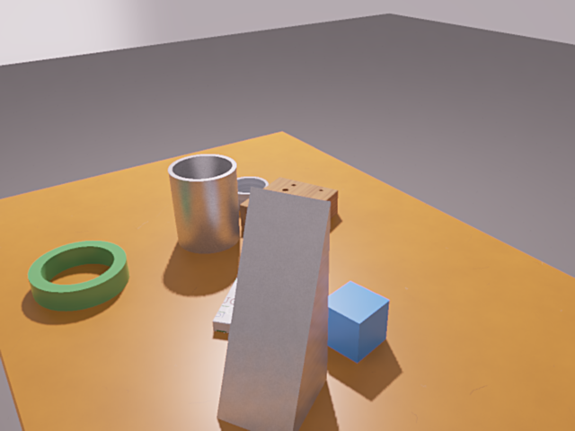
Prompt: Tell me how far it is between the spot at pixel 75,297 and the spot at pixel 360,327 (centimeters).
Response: 29

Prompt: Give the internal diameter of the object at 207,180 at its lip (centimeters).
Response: 7

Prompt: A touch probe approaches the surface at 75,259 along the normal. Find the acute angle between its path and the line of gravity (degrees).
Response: 90

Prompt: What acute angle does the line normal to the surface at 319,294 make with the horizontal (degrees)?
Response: 1

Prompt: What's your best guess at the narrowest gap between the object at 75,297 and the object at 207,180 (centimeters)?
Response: 7

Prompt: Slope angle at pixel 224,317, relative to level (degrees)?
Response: 1

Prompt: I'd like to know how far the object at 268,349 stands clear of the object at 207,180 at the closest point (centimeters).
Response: 19

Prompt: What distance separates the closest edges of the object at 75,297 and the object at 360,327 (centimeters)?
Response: 22

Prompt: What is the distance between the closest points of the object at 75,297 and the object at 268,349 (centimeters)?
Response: 18

